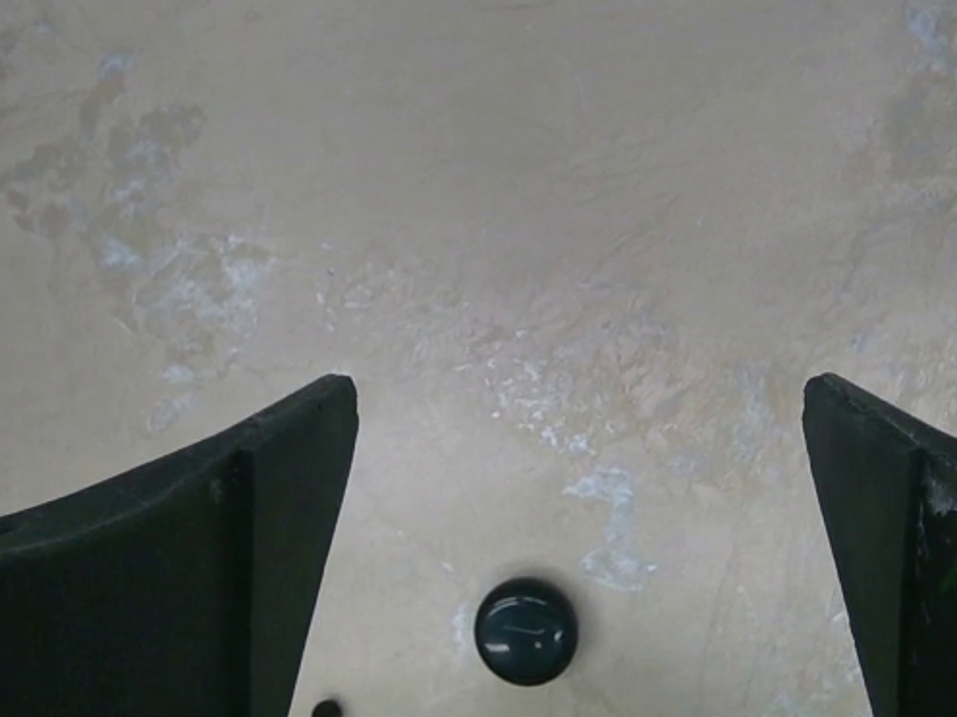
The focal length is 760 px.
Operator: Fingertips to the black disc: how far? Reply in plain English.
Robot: It measures 9.2 inches.
